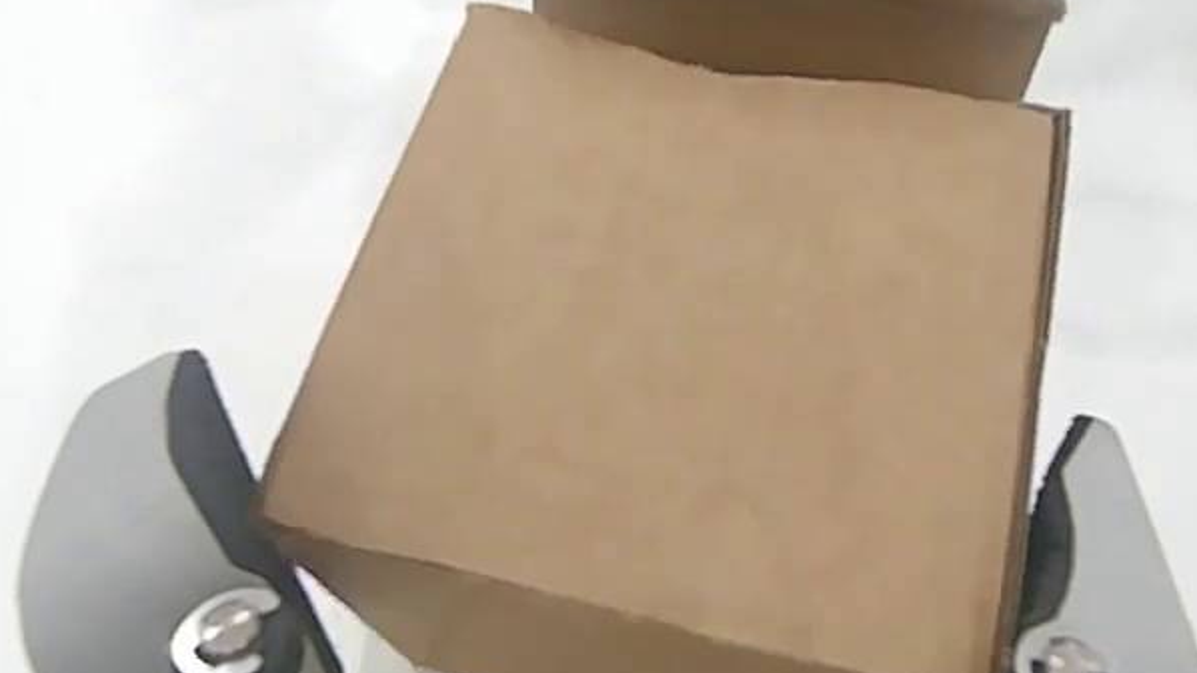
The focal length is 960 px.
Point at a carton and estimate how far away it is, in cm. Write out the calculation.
Location: (691, 383)
Edges: (326, 325), (1029, 456)
Size in pixels = sqrt((1029 - 326)^2 + (456 - 325)^2) = 715 px
Real size: about 7.8 cm
Distance = focal length * real size / size in pixels = 960 * 7.8 / 715 = 10.5 cm
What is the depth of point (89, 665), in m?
0.085
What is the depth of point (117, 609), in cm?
8.8
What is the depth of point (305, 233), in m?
0.223
